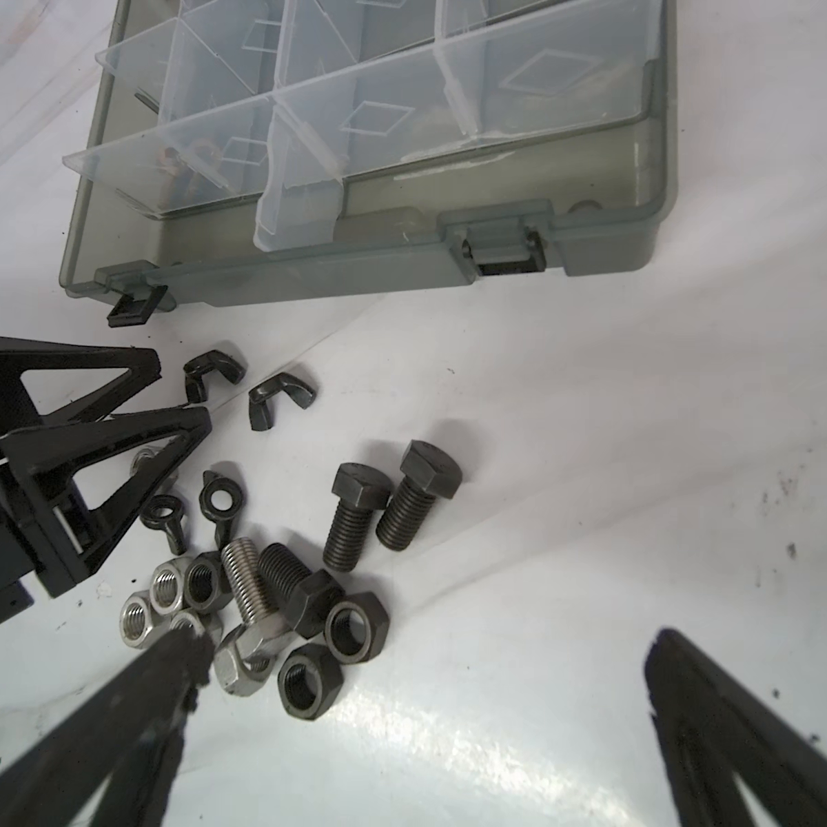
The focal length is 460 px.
Operator: what move, relative to the hand itself, reaches the black nut at (x=308, y=673)
Reply in plain English.
Robot: For the jaws to reach the black nut at (x=308, y=673), they need to travel 0.047 m left, 0.108 m down and 0.069 m forward.
